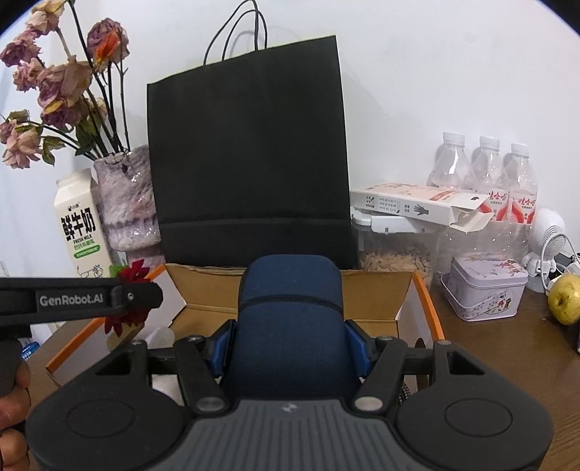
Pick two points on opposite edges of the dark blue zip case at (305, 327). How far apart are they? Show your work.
Actual span ≈ 5.2 cm
Edge pixels: (236, 327), (344, 327)
Apparent span = 344 - 236 = 108 px
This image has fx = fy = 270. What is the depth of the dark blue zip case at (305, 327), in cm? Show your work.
Depth = focal length × actual span / apparent span = 270 × 5.2 / 108 = 13.0 cm
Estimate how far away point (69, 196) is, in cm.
30.1
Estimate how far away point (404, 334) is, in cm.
26.4
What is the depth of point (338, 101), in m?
0.23
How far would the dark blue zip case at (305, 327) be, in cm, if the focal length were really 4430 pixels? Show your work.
Depth = focal length × actual span / apparent span = 4430 × 5.2 / 108 = 213.3 cm
